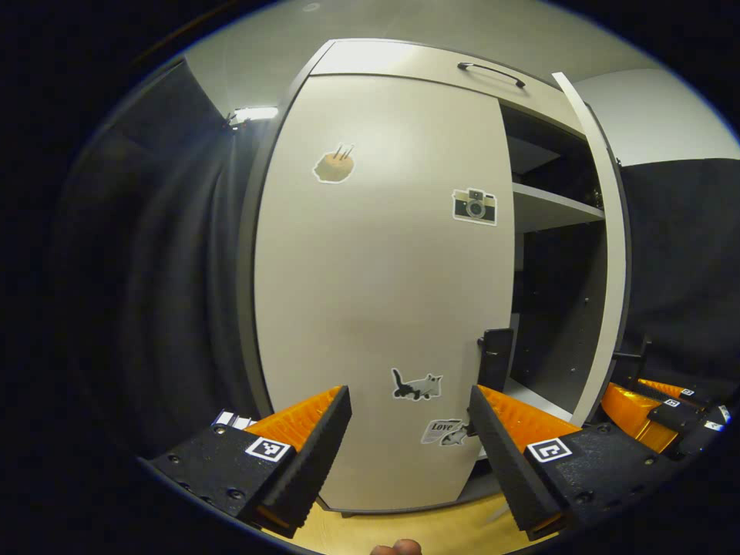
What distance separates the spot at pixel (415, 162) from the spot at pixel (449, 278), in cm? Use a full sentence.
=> In the real scene, the spot at pixel (415, 162) and the spot at pixel (449, 278) are separated by 13.4 centimeters, point to point.
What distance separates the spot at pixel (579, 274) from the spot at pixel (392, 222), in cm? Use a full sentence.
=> In the real scene, the spot at pixel (579, 274) and the spot at pixel (392, 222) are separated by 37.4 centimeters, point to point.
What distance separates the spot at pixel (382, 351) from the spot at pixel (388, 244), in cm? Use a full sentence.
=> In the real scene, the spot at pixel (382, 351) and the spot at pixel (388, 244) are separated by 11.1 centimeters, point to point.
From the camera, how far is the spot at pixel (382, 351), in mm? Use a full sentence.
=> The spot at pixel (382, 351) is at a depth of 218 millimeters.
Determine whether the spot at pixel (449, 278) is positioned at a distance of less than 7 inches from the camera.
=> nope
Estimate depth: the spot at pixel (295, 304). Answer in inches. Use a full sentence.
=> The distance between the lens and the spot at pixel (295, 304) is 8.3 inches.
